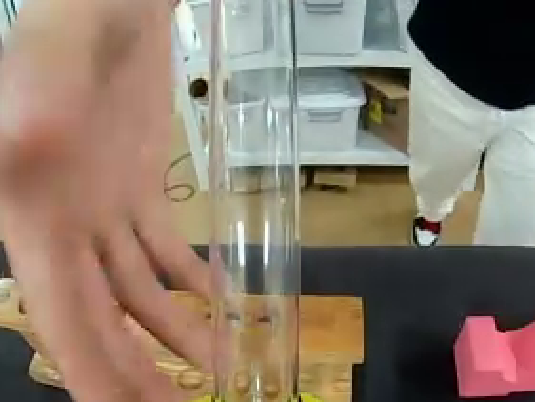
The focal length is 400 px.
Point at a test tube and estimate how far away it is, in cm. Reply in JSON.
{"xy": [252, 86], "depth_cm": 8.7}
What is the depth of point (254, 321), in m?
0.093
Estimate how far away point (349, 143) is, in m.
1.491
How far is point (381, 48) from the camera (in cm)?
121.7
